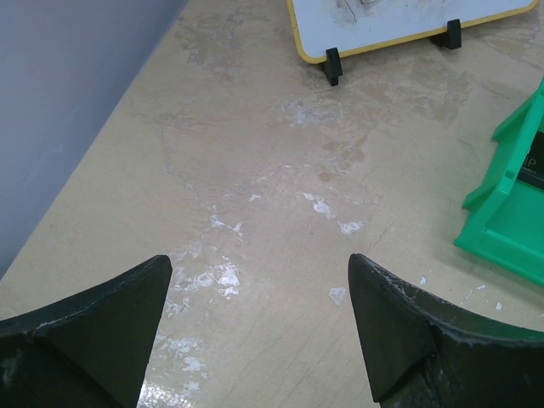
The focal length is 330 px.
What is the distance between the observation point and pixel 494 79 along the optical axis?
0.39 m

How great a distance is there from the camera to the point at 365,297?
0.12 metres

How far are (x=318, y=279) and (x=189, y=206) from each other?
160mm

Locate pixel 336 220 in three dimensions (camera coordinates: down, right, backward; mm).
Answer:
(14, 63, -348)

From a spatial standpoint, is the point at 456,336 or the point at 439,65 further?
the point at 439,65

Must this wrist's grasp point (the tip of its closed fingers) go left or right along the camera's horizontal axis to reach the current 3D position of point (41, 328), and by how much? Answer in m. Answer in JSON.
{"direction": "left", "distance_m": 0.041}

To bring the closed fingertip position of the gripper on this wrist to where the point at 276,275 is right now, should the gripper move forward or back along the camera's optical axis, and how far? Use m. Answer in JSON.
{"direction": "forward", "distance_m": 0.187}

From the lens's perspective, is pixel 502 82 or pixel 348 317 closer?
pixel 348 317

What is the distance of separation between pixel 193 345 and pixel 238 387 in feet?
0.19

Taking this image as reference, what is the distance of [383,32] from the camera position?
14.87 inches

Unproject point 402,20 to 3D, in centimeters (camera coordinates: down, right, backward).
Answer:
(-21.5, 14.6, -37.7)

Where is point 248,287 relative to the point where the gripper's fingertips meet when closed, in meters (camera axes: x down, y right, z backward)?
(0.057, -0.020, -0.186)

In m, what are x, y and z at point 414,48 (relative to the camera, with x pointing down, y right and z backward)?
(-0.199, 0.173, -0.410)

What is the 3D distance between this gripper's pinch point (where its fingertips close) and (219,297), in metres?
0.20

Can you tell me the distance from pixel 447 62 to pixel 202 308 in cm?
40.3

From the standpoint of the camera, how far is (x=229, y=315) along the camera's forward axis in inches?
12.85

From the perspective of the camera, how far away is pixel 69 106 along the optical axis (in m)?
0.38

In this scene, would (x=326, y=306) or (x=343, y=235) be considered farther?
(x=343, y=235)

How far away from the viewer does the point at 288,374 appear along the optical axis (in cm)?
30.6

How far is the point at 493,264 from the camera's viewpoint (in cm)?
32.1

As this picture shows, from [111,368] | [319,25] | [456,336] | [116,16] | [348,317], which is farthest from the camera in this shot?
[116,16]

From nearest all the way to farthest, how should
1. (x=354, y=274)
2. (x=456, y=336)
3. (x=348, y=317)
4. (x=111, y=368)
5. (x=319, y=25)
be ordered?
1. (x=456, y=336)
2. (x=111, y=368)
3. (x=354, y=274)
4. (x=348, y=317)
5. (x=319, y=25)

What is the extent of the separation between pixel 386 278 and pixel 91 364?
0.293ft

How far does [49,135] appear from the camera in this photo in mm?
371

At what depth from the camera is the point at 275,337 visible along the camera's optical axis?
317mm

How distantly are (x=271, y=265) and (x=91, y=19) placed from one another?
1.118 feet

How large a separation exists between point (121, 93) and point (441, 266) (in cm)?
44.4
